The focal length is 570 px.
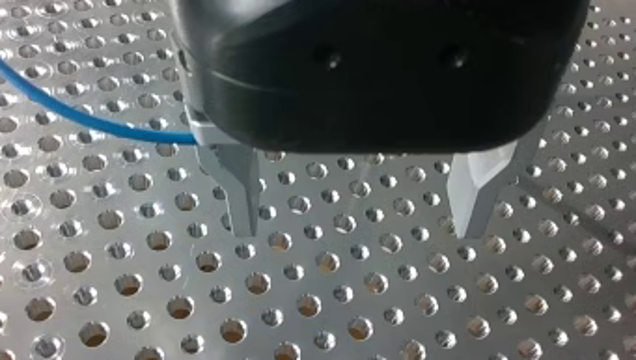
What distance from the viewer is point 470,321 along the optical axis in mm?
208

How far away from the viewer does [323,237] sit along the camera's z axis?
0.217m

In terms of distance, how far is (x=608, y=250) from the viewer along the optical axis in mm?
239

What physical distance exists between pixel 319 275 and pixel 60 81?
0.140 m

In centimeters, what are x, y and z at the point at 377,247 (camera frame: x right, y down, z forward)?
(2.3, 2.6, 21.9)

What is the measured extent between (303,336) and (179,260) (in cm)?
5.1

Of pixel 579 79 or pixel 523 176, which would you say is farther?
pixel 579 79

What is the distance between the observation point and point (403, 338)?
197mm

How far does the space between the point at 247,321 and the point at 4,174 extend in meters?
0.108

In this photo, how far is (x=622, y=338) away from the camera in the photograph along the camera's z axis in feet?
0.698

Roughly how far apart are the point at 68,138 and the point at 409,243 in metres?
0.142

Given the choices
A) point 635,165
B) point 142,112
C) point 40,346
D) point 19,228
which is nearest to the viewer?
point 40,346

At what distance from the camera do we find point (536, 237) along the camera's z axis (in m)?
0.236

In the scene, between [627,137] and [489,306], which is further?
[627,137]

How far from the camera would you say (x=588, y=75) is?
12.44 inches

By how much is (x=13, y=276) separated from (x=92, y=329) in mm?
32

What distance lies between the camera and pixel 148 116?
0.240m

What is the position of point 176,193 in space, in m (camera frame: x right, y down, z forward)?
(-0.055, 0.005, 0.218)

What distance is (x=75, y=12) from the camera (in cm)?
27.2

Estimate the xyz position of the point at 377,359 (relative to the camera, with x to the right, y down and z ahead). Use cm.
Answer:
(2.0, 6.1, 19.2)

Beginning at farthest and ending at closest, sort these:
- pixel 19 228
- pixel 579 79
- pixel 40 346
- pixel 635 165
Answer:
pixel 579 79 > pixel 635 165 > pixel 19 228 > pixel 40 346

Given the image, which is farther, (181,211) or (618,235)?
(618,235)
